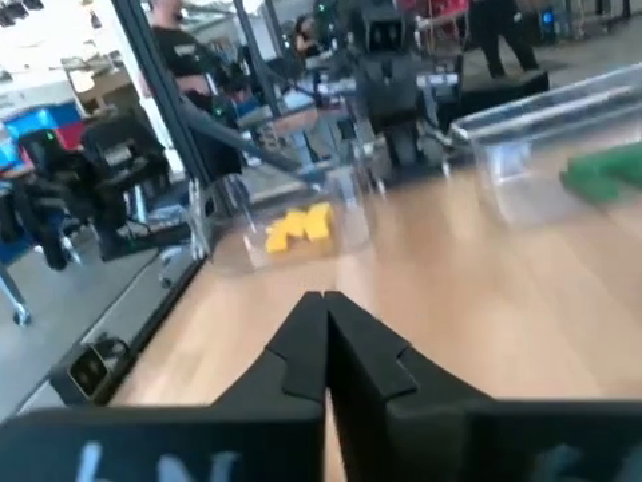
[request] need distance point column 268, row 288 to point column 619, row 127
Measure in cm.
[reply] Estimated: 52.3 centimeters.
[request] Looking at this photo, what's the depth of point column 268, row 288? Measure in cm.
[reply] Looks like 53.1 centimeters.
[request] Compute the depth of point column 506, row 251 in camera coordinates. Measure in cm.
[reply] Close to 45.4 centimeters.
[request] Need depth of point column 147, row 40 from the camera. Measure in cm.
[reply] 66.9 centimeters.
